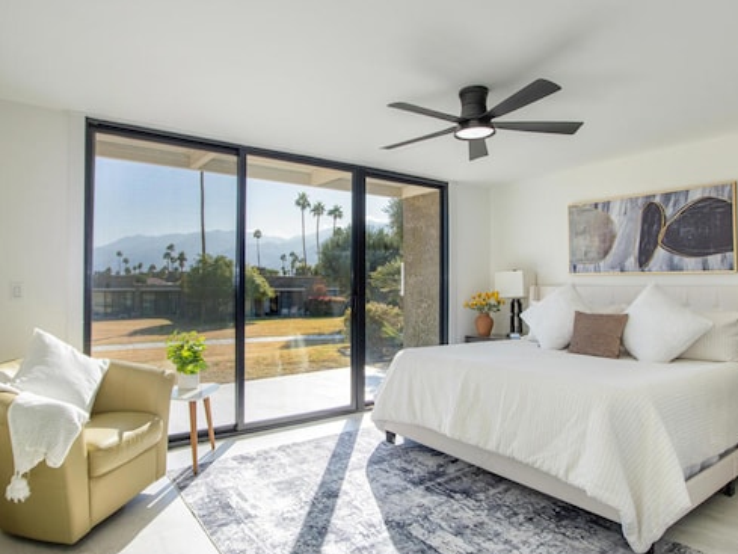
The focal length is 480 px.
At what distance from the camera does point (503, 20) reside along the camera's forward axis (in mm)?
2135

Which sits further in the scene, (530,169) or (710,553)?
(530,169)

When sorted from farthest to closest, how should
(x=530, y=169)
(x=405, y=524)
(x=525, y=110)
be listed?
(x=530, y=169) → (x=525, y=110) → (x=405, y=524)

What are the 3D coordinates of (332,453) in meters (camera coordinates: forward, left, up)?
(3.58, 0.26, -1.30)

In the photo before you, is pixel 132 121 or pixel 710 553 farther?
pixel 132 121

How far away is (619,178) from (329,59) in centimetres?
321

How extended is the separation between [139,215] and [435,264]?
119 inches

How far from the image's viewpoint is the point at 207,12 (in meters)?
2.16

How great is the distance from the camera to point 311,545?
7.69ft

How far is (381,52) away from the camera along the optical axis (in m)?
2.46

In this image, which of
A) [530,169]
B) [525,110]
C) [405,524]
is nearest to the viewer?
[405,524]

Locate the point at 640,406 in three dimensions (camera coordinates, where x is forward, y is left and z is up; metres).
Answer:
(2.26, -1.32, -0.63)

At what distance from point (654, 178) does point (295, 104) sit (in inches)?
126

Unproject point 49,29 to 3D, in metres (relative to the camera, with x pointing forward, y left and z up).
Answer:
(2.35, 1.50, 1.17)

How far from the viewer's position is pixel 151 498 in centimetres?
289

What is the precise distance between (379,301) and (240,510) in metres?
2.60

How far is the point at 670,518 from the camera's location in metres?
2.09

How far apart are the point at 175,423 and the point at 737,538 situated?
369 cm

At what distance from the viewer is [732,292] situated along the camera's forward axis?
11.9 ft

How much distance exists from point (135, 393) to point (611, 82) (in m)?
3.37

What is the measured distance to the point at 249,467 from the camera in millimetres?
3341

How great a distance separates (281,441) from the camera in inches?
153
